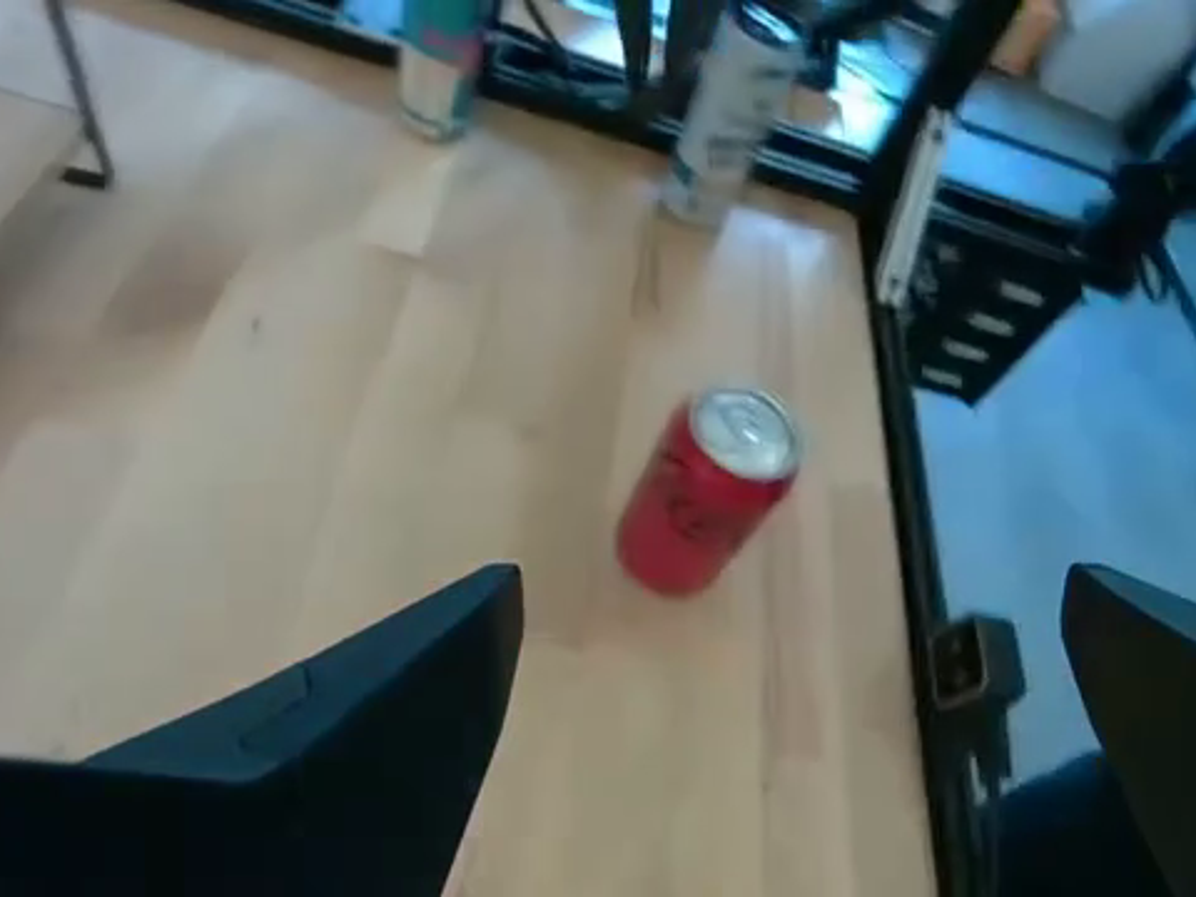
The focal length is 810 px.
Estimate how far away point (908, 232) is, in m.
0.650
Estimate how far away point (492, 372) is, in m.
0.488
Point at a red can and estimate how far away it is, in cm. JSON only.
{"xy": [728, 457], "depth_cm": 35.2}
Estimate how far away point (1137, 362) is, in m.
2.261
